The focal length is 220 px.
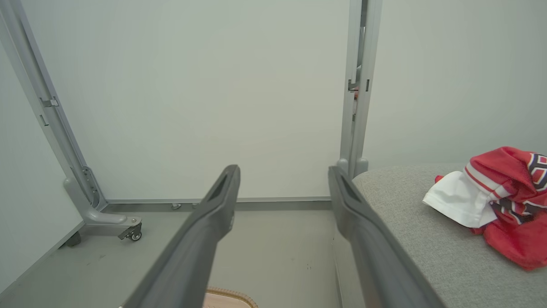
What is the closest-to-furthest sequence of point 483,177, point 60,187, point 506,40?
point 483,177, point 506,40, point 60,187

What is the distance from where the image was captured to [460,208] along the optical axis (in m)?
0.283

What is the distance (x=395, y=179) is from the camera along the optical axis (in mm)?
434

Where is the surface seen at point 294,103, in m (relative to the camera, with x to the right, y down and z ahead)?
(0.068, -0.157, 0.696)

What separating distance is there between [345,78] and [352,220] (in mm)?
657

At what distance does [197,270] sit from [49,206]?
905mm

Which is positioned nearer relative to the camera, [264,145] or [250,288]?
[250,288]

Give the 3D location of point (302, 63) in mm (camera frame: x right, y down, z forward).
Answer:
(86, -264, 646)

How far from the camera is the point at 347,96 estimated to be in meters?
0.679

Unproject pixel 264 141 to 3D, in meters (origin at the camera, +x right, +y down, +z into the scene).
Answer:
(-0.030, -0.042, 0.754)

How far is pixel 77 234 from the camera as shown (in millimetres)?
794

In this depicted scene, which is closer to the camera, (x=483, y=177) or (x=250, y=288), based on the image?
(x=483, y=177)

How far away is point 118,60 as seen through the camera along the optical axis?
2.185 ft

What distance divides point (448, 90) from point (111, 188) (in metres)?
1.242

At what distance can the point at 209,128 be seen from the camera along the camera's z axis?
2.442 feet

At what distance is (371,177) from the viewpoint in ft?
1.541

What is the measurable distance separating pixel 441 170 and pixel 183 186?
0.804 m

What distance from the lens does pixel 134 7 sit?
0.603m

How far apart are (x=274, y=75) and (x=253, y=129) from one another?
0.610 ft

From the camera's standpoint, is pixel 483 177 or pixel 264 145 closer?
pixel 483 177

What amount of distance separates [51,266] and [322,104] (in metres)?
1.043

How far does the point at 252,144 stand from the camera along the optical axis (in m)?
0.760

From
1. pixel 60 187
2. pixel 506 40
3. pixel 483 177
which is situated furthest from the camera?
pixel 60 187
